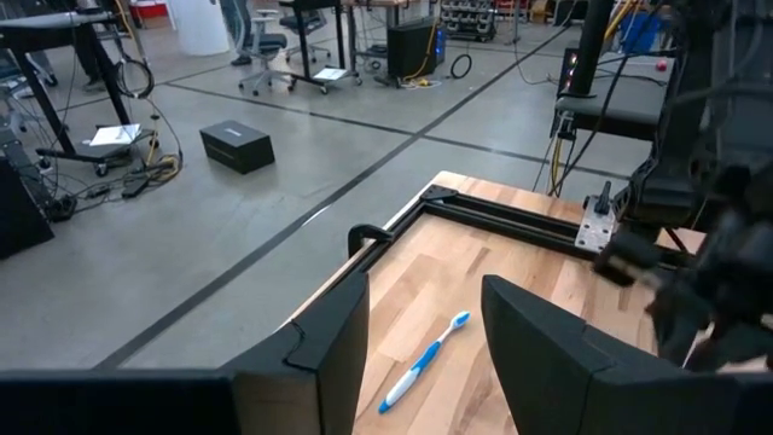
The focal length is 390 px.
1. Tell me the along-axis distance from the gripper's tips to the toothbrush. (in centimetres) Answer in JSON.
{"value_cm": 27.7}
